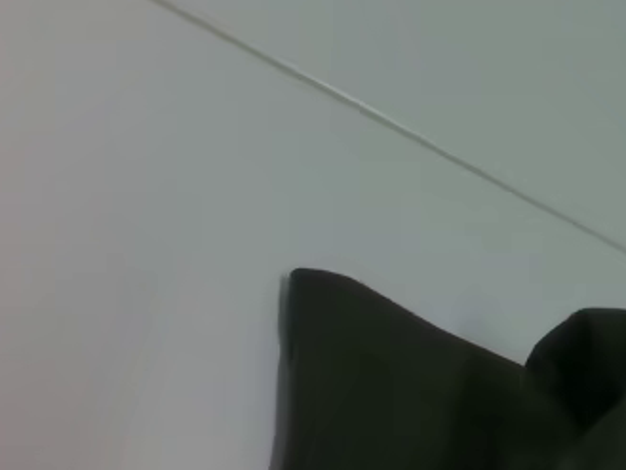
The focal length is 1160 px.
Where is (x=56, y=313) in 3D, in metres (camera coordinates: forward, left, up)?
(0.242, 0.052, -0.016)

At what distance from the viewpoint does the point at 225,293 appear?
0.27 metres

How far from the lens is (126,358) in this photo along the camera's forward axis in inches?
9.56

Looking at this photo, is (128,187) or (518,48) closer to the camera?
(128,187)

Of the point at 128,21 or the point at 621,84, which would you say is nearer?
the point at 128,21

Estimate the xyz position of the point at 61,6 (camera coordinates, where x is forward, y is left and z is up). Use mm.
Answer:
(310, 66, 60)

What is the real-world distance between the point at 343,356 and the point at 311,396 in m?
0.02

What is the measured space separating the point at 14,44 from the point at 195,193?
5.8 centimetres

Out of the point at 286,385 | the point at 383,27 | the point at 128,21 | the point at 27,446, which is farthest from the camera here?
the point at 383,27

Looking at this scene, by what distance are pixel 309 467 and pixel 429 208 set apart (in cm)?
10.6

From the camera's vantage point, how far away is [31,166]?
26.7cm

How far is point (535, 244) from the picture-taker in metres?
0.34

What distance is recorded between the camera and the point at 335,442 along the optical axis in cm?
25.3

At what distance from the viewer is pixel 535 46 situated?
1.422 feet

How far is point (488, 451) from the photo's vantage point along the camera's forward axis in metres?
0.27

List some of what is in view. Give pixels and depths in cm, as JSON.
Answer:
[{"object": "table", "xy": [99, 183], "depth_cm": 27.3}]

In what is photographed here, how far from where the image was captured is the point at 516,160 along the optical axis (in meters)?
0.37

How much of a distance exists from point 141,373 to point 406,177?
11.9cm
